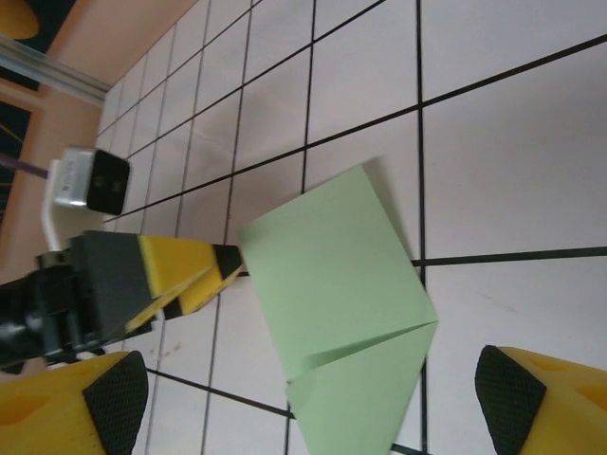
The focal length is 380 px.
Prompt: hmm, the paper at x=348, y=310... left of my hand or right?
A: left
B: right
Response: B

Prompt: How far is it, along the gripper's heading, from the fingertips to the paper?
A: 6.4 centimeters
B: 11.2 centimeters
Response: B

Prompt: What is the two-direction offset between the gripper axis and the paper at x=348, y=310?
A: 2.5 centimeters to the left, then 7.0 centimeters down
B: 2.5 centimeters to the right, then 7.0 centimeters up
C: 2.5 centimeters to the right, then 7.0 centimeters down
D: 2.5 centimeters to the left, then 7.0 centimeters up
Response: C

